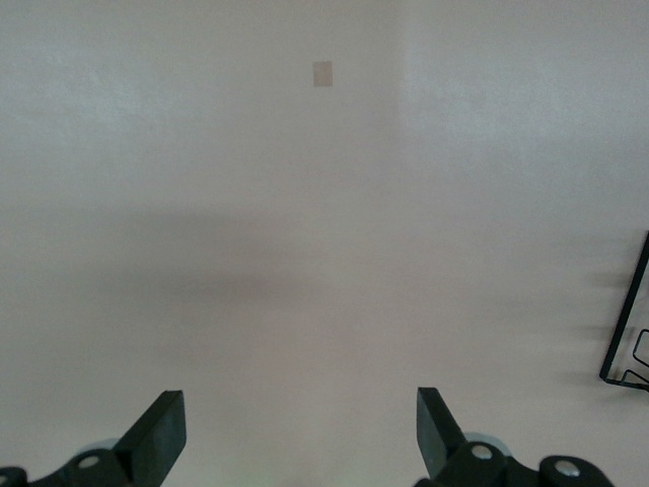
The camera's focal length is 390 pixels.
**Question:** What's the camera depth reading for the point at (32,303)? Use mm. Just the number.
**Answer:** 580

**Question:** From where this photo was taken, how far away is the point at (449,358)? Use mm. Just the number.
**Answer:** 570

**Question:** Compute the norm of the vector from the point at (449,358) to the point at (184,107). Use mm. Just the number.
**Answer:** 504

**Question:** which one closer to camera, the point at (52,205) or the point at (73,470)?
**Answer:** point at (73,470)

